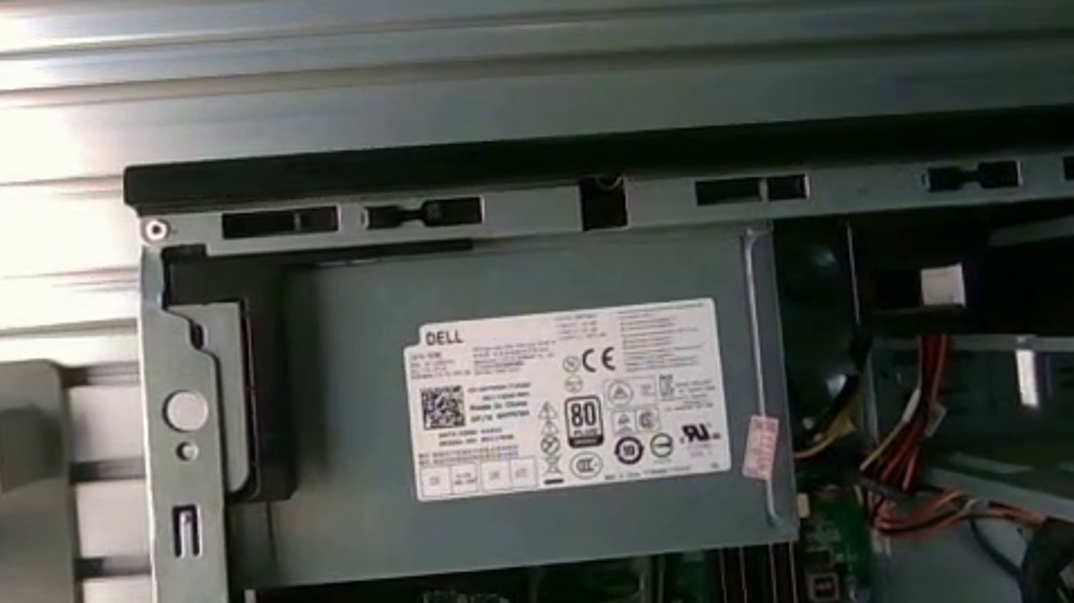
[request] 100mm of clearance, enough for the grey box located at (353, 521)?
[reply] Yes
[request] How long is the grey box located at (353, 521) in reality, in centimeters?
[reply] Measured end to end, the grey box located at (353, 521) is approximately 12.0cm.
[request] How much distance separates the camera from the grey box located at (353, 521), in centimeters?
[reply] The distance from the camera to the grey box located at (353, 521) is 21.3cm.
